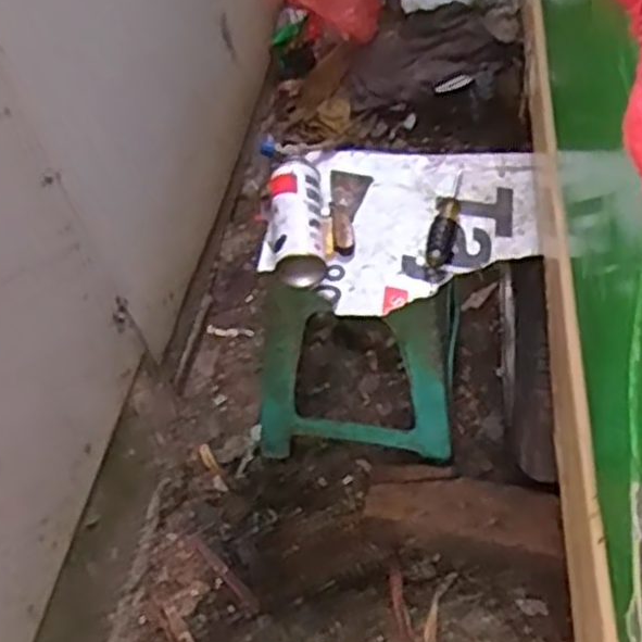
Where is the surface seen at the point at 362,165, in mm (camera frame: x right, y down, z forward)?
(59, -221, 1175)

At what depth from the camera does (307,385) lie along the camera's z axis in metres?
1.549

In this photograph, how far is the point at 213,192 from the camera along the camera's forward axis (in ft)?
5.017

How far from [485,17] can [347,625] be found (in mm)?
1302

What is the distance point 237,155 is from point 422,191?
25.70 inches

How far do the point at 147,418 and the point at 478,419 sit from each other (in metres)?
0.563

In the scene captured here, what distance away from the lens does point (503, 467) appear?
1.389 meters

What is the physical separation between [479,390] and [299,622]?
1.672 feet

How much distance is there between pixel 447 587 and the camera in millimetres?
1266

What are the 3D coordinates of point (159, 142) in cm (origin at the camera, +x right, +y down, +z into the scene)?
(-24.4, -27.0, 127.1)

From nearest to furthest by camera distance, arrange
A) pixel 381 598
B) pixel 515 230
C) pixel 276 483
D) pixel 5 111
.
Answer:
pixel 5 111 → pixel 515 230 → pixel 381 598 → pixel 276 483

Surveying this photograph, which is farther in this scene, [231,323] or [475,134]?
[475,134]

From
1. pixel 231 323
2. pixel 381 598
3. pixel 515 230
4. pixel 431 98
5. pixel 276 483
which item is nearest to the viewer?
pixel 515 230

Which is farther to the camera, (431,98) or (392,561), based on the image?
(431,98)

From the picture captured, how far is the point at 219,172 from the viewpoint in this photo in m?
1.566

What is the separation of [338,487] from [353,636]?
24.3 centimetres

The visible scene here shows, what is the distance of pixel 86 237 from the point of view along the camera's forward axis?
1133 millimetres

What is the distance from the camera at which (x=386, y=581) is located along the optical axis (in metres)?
1.291

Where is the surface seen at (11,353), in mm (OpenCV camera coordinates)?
(-352, 37, 976)

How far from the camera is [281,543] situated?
1.357 meters

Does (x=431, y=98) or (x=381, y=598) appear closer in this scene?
(x=381, y=598)

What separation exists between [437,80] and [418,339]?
843 mm

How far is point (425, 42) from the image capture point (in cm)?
182.8
